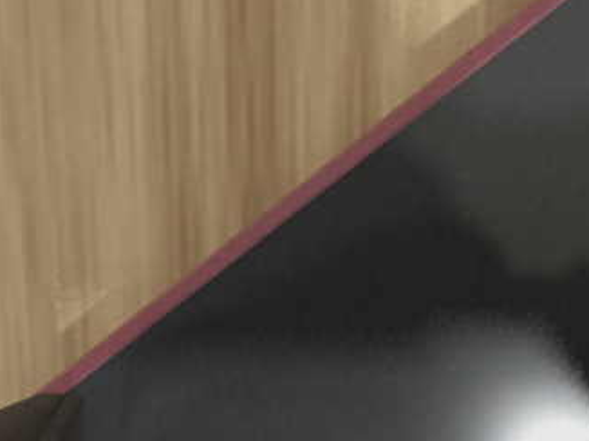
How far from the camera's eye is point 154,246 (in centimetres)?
12.7

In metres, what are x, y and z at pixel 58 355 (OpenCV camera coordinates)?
(-0.034, 0.020, 0.130)

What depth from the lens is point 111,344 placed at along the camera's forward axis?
0.122 meters

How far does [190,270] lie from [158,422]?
2.2cm

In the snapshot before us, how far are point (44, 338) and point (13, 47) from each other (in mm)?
41

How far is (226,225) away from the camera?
126 millimetres

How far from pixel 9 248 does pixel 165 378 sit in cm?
2.9

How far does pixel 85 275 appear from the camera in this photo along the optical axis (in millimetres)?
128

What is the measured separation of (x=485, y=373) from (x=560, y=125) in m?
0.035

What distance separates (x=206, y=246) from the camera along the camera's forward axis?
12.7cm

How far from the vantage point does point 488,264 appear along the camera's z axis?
0.118 m

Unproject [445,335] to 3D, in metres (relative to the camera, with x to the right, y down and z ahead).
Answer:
(0.020, 0.016, 0.120)

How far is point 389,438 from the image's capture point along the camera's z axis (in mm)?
122

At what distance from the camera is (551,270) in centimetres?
11.8
